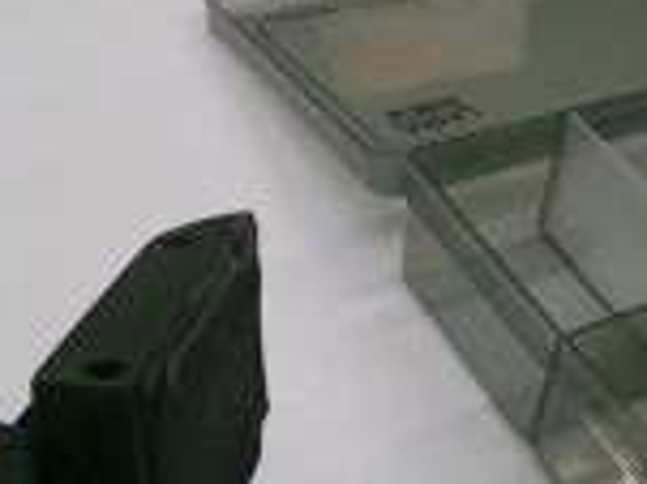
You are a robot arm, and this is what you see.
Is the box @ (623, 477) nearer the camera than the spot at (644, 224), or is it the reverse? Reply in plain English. Looks like the box @ (623, 477).
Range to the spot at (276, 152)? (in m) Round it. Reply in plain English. Roughly 0.29 m from the viewpoint.
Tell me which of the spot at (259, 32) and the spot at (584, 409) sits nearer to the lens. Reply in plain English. The spot at (584, 409) is the nearer one.
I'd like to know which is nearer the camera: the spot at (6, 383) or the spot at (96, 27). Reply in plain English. The spot at (6, 383) is closer to the camera.
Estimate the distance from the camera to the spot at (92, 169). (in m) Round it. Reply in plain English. The spot at (92, 169) sits about 0.28 m away.
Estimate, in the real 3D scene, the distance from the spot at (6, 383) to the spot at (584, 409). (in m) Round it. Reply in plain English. Looks like 0.13 m.
